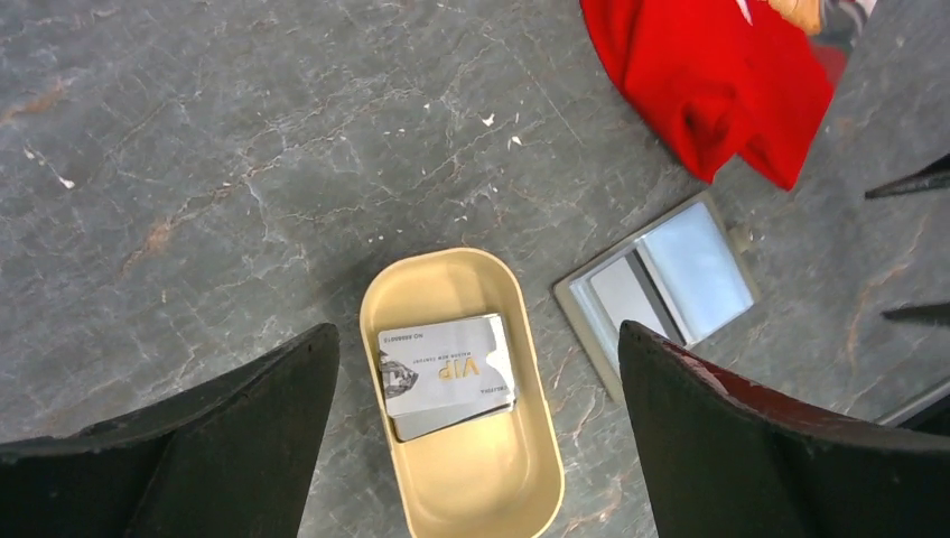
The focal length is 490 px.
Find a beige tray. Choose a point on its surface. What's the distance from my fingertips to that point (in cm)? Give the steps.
Where the fingertips would meet: at (476, 331), depth ~ 14.9 cm
Beige tray: at (375, 308), depth ~ 32.0 cm
Ahead = object depth - fingertip depth = 32.0 - 14.9 = 17.1 cm
Right of the fingertips ~ -6.9 cm
Down from the fingertips ~ 0.7 cm
Distance = sqrt(ahead**2 + right**2 + down**2) = sqrt(17.1**2 + (-6.9)**2 + 0.7**2) = 18.5 cm
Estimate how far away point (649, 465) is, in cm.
12.0
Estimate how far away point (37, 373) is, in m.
0.273
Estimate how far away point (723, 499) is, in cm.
8.4
